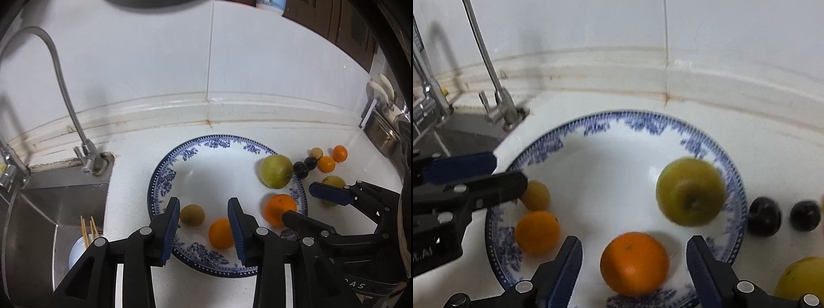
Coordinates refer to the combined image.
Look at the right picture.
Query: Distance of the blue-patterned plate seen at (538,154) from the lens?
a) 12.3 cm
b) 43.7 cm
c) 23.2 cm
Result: c
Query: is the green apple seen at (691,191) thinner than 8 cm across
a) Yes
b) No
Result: a
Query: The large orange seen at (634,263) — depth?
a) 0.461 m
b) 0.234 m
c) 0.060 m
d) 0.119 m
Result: d
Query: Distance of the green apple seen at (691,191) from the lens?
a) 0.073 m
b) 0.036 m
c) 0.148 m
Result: c
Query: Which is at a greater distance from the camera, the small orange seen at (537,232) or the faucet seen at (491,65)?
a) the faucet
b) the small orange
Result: a
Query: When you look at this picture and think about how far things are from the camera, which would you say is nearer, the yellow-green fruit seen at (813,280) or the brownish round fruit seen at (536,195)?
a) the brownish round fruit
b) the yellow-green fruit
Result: b
